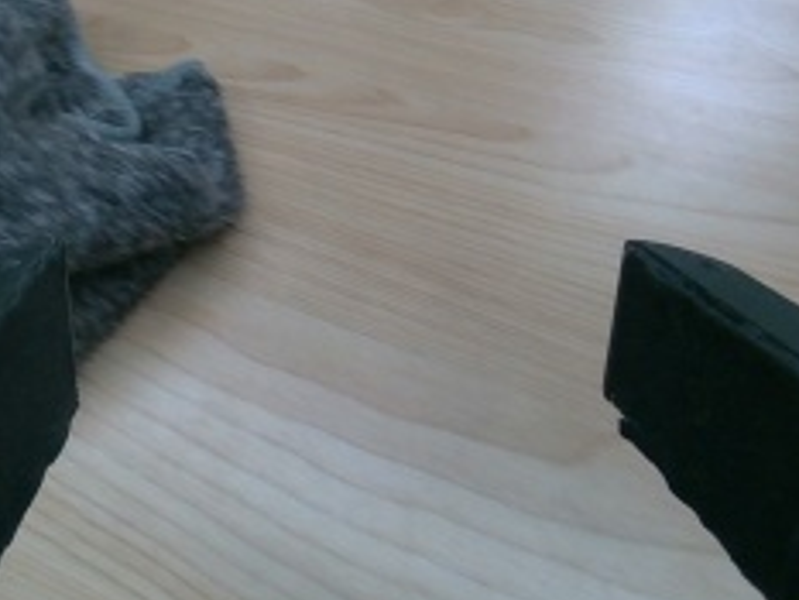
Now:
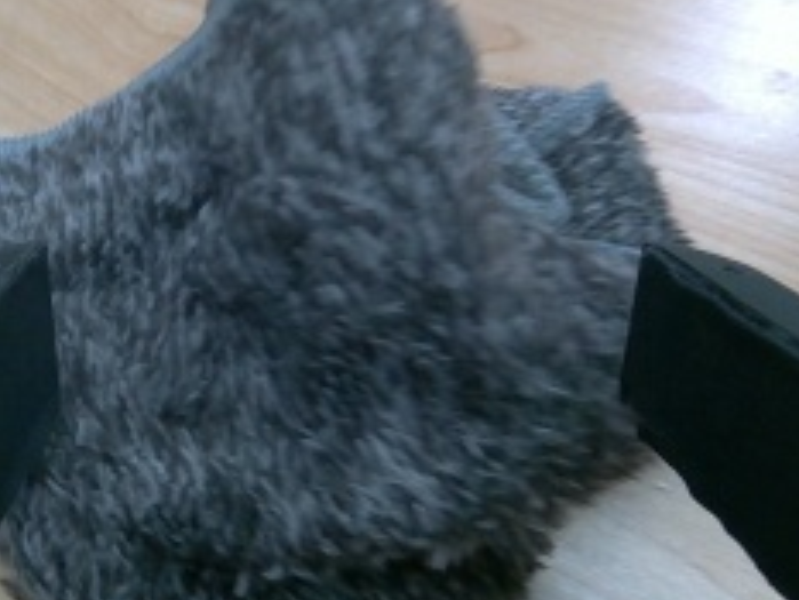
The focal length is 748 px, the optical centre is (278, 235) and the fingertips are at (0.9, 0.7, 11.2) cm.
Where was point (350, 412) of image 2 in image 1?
out of view
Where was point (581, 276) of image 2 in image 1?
[97, 152]
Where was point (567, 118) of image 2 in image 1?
[166, 82]
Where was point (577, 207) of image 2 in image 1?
[158, 132]
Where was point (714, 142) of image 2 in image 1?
[294, 96]
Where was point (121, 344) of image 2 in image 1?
out of view
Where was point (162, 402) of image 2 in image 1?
out of view
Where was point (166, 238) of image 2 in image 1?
out of view
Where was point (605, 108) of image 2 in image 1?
[189, 74]
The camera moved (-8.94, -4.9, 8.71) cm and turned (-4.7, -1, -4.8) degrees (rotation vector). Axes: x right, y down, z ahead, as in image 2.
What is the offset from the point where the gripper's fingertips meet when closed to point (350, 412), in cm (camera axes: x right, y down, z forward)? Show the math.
Same point in image 1: out of view, so can't triangulate
Depth by eye ≈ 10.4 cm
Right of the camera = (x - centre x) × depth / focal length = (350 - 278) × 10.4 / 748 = 1.0 cm
Down from the camera = (y - centre y) × depth / focal length = (412 - 235) × 10.4 / 748 = 2.5 cm
Offset = (right, down, depth) - fingertips = (1.0, 2.5, 10.4) - (0.9, 0.7, 11.2) = (0.1, 1.8, -0.8) cm
Would closing now pinch that exact spot? maybe
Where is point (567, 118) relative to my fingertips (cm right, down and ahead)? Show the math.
Same point in image 1: (166, 82)
Lens distortion: small
Corrected for the turn = (166, 82) rotated by (4.7, 1, 4.8) degrees = (193, 9)
Disparity in x = 193 - 567 = -374 px
Pixels from centre = 193 - 278 = -85 px
Depth = (focal length × move right - pixels from centre × move ahead) / disparity = (748 × (-8.94) - (-85) × 8.71) / (-374) = (-6687.12 - (-740.35)) / (-374) = -5946.77 / (-374) = 15.9 cm
Right of the camera = (x - centre x) × depth / focal length = (567 - 278) × 15.9 / 748 = 6.1 cm
Down from the camera = (y - centre y) × depth / focal length = (118 - 235) × 15.9 / 748 = -2.5 cm
Offset = (right, down, depth) - fingertips = (6.1, -2.5, 15.9) - (0.9, 0.7, 11.2) = (5.2, -3.2, 4.7) cm
Would closing now pinch that exact spot? no
